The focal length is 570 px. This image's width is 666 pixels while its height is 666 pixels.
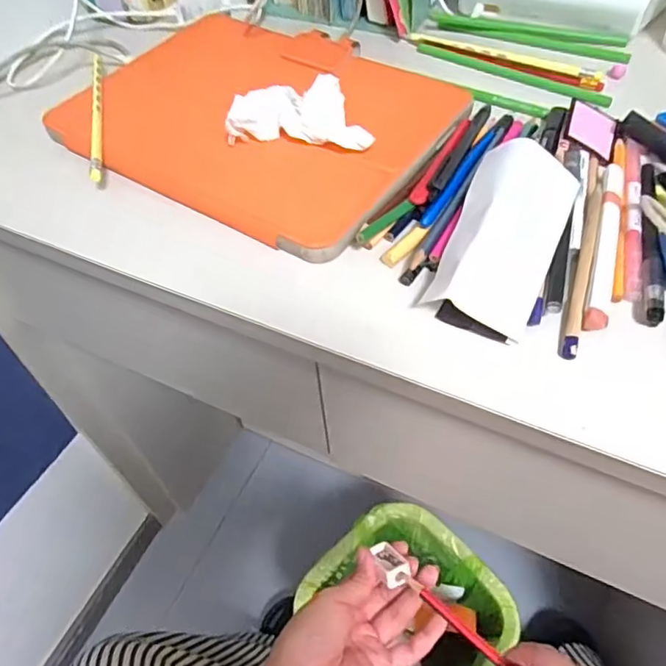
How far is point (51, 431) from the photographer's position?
714mm

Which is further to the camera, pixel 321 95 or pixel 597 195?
pixel 321 95

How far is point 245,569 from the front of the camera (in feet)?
3.280

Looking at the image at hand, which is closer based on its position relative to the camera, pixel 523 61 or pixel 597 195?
pixel 597 195

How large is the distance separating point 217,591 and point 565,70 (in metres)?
0.932

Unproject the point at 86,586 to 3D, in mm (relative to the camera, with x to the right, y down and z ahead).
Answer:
(-387, 399, 888)

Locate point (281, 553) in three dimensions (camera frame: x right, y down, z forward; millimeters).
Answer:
(-92, 391, 1004)

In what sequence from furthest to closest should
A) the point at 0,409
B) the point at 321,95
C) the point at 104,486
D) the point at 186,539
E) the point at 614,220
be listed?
1. the point at 186,539
2. the point at 104,486
3. the point at 0,409
4. the point at 321,95
5. the point at 614,220

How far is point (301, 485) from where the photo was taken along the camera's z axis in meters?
1.043

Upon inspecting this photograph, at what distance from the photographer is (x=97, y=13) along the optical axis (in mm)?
563

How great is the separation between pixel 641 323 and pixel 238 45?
0.396 m

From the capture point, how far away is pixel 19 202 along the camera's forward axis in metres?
0.453

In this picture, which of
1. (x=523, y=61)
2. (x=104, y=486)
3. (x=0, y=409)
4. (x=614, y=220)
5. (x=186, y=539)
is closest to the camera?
(x=614, y=220)

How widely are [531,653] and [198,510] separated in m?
0.798

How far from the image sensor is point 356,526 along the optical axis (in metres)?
0.733

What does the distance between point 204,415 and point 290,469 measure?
0.188 meters

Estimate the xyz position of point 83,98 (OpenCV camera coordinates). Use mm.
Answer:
(-204, -192, 462)

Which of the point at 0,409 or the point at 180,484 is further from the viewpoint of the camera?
the point at 180,484

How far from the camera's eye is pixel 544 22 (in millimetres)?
506

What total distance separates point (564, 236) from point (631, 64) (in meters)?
0.247

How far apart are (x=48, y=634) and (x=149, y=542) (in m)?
0.203

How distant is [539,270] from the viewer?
31.6 centimetres

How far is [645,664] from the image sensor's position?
711 mm
